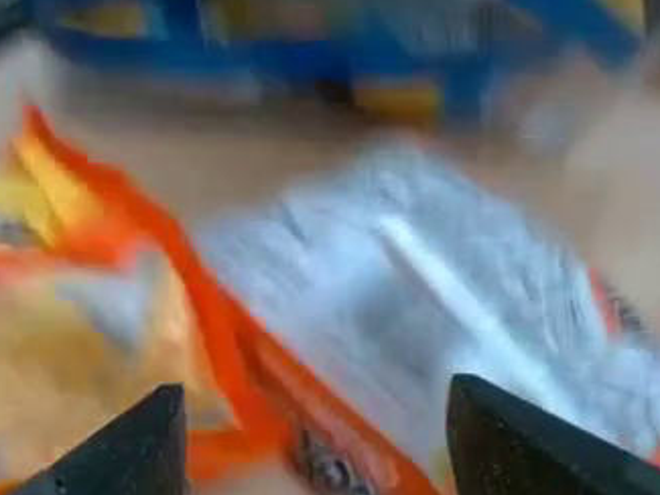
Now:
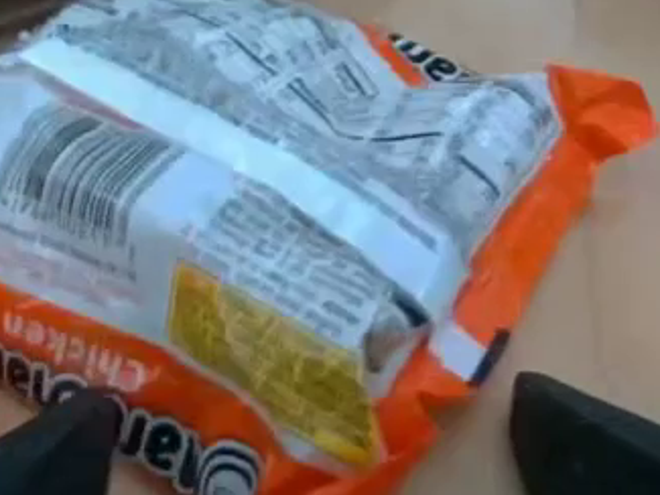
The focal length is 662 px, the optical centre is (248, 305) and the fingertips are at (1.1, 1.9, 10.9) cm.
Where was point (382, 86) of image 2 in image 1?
[596, 332]
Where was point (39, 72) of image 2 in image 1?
[385, 241]
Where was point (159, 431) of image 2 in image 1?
out of view
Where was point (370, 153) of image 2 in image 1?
[589, 389]
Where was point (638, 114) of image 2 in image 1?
out of view
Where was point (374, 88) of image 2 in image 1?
[590, 331]
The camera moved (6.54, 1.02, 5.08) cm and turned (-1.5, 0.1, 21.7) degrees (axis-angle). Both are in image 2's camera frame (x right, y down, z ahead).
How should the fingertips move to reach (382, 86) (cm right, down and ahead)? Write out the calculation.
Match in image 1: (596, 332)
Lens distortion: small
Without the rotation = (596, 332) rotated by (1.5, -0.1, -21.7) degrees = (577, 185)
Disparity in x = 577 - 382 = 195 px
Pixels from centre = 577 - 248 = 329 px
Depth = (focal length · move right - pixels from centre · move ahead) / disparity = (662 · 6.54 - 329 · 5.08) / 195 = (4329.48 - 1671.32) / 195 = 2658.16 / 195 = 13.6 cm
Right of the camera = (x - centre x) · depth / focal length = (382 - 248) · 13.6 / 662 = 2.8 cm
Down from the camera = (y - centre y) · depth / focal length = (86 - 305) · 13.6 / 662 = -4.5 cm
Offset = (right, down, depth) - fingertips = (2.8, -4.5, 13.6) - (1.1, 1.9, 10.9) = (1.7, -6.4, 2.7) cm
If I closed now, would that point be between the fingertips? no
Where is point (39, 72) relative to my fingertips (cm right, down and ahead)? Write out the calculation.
Match in image 1: (385, 241)
Lens distortion: small
Without the rotation = (385, 241) rotated by (1.5, -0.1, -21.7) degrees = (348, 178)
Disparity in x = 348 - 39 = 309 px
Pixels from centre = 348 - 248 = 100 px
Depth = (focal length · move right - pixels from centre · move ahead) / disparity = (662 · 6.54 - 100 · 5.08) / 309 = (4329.48 - 508) / 309 = 3821.48 / 309 = 12.4 cm
Right of the camera = (x - centre x) · depth / focal length = (39 - 248) · 12.4 / 662 = -3.9 cm
Down from the camera = (y - centre y) · depth / focal length = (72 - 305) · 12.4 / 662 = -4.4 cm
Offset = (right, down, depth) - fingertips = (-3.9, -4.4, 12.4) - (1.1, 1.9, 10.9) = (-5.0, -6.3, 1.5) cm
If I closed now, would that point be between the fingertips? no
